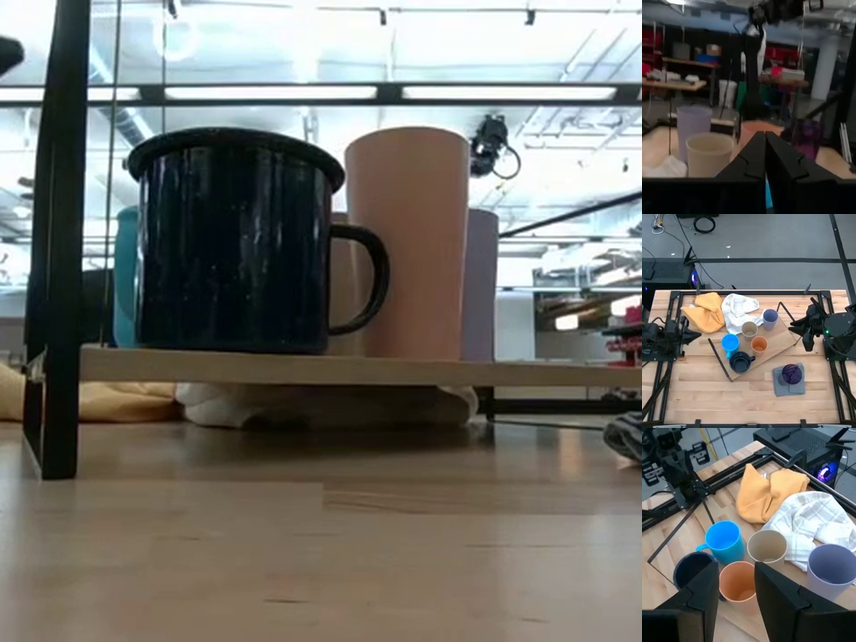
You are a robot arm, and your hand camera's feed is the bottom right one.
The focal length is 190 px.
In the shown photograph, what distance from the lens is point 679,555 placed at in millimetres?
614

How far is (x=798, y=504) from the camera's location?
590 mm

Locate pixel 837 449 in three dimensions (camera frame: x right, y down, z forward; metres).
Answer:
(0.464, -0.452, 1.102)

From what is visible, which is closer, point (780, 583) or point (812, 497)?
point (780, 583)

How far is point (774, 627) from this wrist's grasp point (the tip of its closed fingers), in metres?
0.037

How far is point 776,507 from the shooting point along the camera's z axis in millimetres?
613

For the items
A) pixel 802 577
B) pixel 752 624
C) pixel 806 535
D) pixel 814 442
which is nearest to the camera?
pixel 752 624

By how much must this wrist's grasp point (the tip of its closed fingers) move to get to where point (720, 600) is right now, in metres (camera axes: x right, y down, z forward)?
(-0.063, 0.137, 0.351)

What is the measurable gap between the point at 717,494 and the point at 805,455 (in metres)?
0.368

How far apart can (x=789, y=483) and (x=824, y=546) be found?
336mm

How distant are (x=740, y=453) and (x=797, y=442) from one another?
44.0 centimetres

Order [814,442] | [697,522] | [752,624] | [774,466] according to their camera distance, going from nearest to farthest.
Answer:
1. [752,624]
2. [697,522]
3. [774,466]
4. [814,442]

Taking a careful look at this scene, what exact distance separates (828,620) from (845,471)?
2151 millimetres

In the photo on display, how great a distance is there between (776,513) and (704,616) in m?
0.526

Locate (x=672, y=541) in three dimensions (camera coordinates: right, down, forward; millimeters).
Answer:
(-272, 24, 655)

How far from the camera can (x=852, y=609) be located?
0.418 meters

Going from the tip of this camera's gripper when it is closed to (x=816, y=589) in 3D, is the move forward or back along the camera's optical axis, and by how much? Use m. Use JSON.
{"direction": "forward", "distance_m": 0.266}

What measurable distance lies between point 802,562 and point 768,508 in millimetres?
223

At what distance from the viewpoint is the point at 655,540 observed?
669 millimetres

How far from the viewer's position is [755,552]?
440mm

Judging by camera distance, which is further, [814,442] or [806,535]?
[814,442]

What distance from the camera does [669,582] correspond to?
0.558m

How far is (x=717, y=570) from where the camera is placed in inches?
3.67

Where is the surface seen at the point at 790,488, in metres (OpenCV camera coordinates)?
(0.128, -0.145, 0.630)

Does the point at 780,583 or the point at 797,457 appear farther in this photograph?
the point at 797,457

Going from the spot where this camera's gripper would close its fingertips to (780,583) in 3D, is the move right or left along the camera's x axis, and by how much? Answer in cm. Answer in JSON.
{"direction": "right", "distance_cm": 1.8}

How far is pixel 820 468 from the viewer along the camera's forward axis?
3.720 ft
